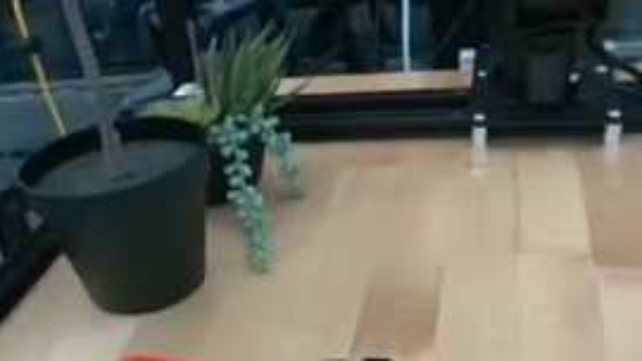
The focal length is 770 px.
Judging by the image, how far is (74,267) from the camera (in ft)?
1.58

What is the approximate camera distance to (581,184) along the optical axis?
0.59 m

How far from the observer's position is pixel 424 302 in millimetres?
473

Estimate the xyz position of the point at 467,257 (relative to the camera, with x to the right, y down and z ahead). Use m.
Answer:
(0.096, 0.052, 0.513)

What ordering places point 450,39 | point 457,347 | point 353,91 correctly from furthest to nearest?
point 450,39 > point 353,91 > point 457,347

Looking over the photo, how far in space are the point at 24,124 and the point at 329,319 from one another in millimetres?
3105

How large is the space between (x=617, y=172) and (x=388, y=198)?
17.4cm

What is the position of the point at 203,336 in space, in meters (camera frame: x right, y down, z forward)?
(-0.073, 0.096, 0.465)

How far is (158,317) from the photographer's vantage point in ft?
1.59

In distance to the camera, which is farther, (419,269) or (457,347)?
(419,269)

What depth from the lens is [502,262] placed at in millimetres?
503

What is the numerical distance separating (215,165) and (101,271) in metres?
0.15

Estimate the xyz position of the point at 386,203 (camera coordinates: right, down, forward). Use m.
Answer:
(0.049, 0.018, 0.594)

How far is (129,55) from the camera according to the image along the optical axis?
3.00 meters

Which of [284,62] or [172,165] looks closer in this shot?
[172,165]

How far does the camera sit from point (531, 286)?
0.48 m

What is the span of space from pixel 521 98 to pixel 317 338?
1.078 feet

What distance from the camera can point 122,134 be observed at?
0.54m

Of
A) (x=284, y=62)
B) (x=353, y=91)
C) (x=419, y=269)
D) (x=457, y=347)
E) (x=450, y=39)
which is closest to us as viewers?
(x=457, y=347)

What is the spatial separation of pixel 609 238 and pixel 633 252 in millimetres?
21

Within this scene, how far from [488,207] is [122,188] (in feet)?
0.88

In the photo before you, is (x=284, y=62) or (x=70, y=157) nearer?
(x=70, y=157)

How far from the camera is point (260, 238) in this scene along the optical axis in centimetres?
54.7
